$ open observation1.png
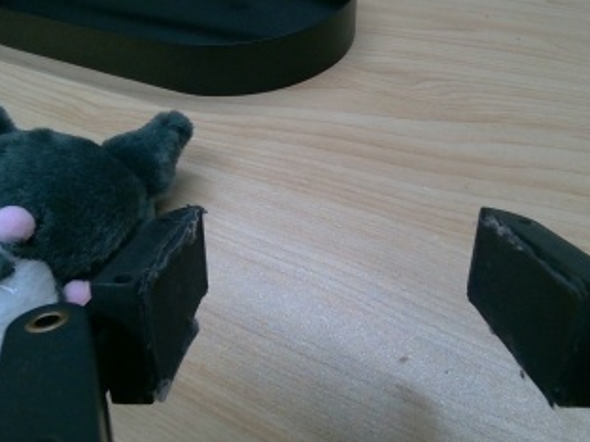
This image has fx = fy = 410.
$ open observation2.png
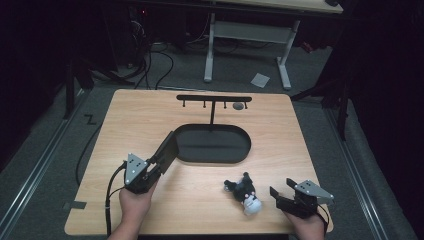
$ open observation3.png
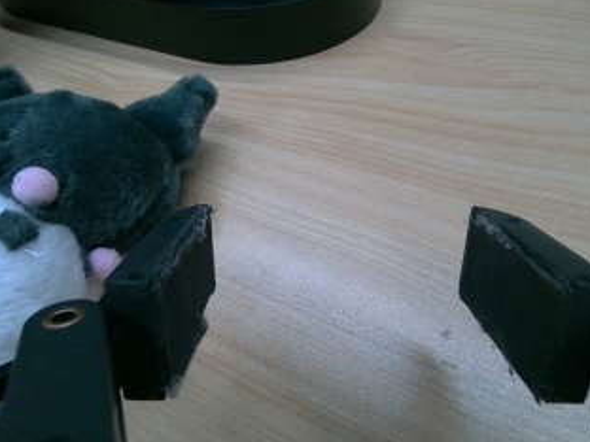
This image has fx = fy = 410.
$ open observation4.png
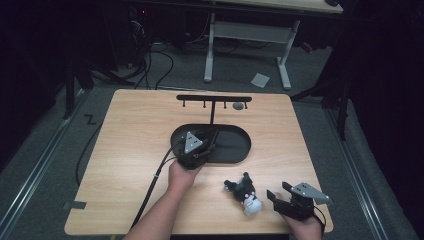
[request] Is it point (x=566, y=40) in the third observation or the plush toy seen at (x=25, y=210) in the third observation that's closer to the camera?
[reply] plush toy seen at (x=25, y=210) in the third observation
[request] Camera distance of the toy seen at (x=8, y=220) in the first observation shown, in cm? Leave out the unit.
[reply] 11.0
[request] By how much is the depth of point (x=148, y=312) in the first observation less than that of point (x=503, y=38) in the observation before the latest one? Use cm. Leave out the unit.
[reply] 14.4
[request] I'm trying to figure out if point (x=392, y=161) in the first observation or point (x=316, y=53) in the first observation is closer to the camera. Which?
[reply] point (x=392, y=161) in the first observation
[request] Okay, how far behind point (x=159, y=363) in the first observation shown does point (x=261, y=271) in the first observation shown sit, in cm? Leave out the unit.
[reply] 8.1
